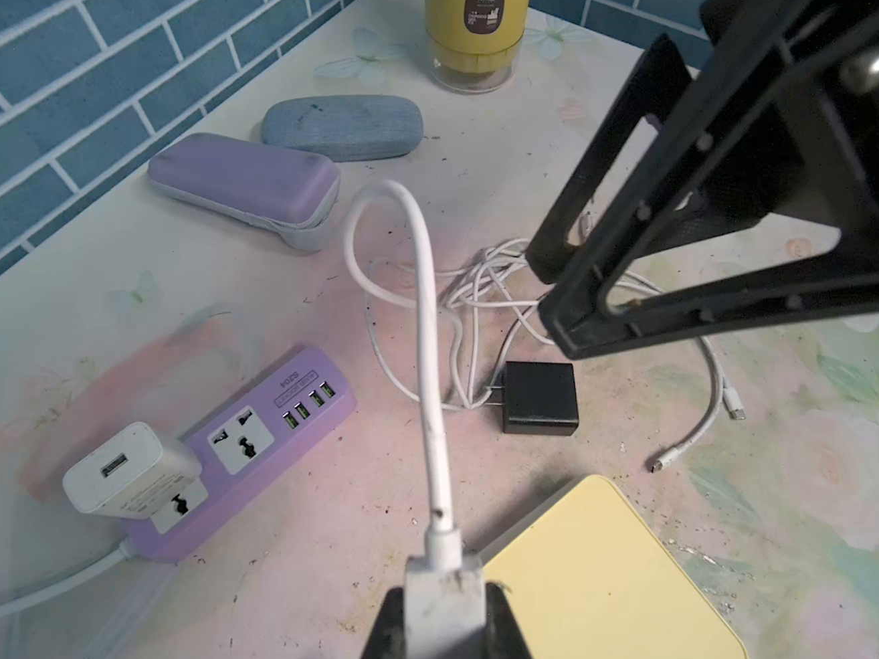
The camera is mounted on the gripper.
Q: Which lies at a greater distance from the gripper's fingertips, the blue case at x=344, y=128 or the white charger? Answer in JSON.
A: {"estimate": "blue case"}
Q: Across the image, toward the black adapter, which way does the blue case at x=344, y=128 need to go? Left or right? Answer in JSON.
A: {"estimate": "right"}
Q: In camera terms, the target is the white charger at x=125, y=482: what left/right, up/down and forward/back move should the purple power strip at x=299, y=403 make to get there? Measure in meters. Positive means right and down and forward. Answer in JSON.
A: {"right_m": -0.065, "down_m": 0.026, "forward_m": -0.079}
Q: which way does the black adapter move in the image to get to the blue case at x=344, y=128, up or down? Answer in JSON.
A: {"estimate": "up"}
